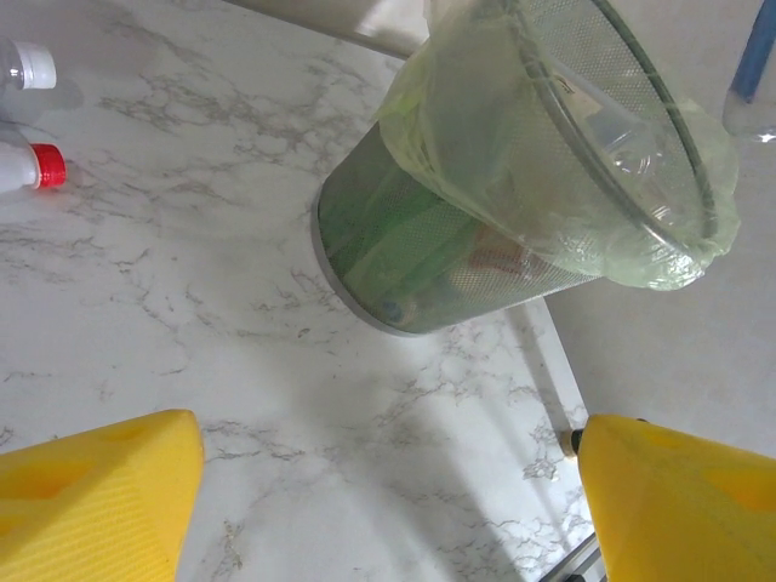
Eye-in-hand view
Query: If only the left half of the picture were kept, would the white-cap bottle at <24, 67> be cropped out?
[1] yes
[2] no
Result: 2
Query: For a loop over y counting up from 0 in top-left-origin pixel coordinates, which is reached first, the red-cap bottle at <29, 166> or the white-cap bottle at <24, 67>?
[1] the white-cap bottle
[2] the red-cap bottle
Result: 1
Query: Which side edge of the frame is the red-cap bottle at <29, 166> closest to: right or left?
[1] left
[2] right
Result: 1
Query: If the gripper is at the image centre, which way, right or left, must it move in the image to get away from the white-cap bottle at <24, 67>?
[1] right
[2] left
Result: 1
Query: After spinning the image half a turn, is the red-cap bottle at <29, 166> on the right-hand side?
[1] yes
[2] no
Result: 1
